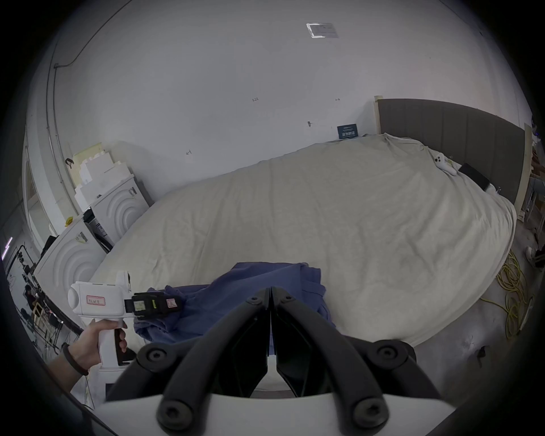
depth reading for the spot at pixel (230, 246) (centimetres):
43.8
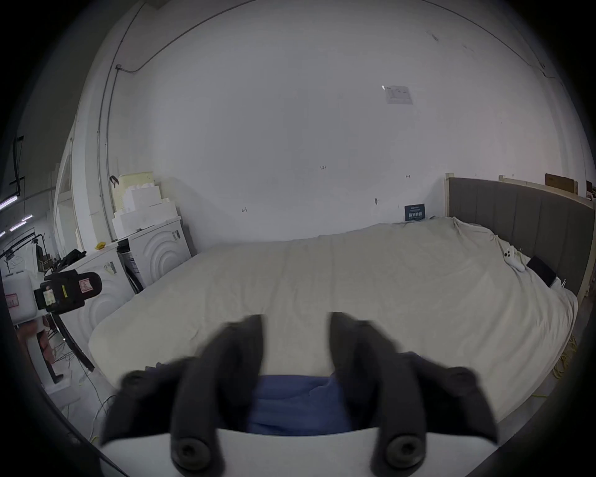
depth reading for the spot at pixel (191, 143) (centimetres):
121.7
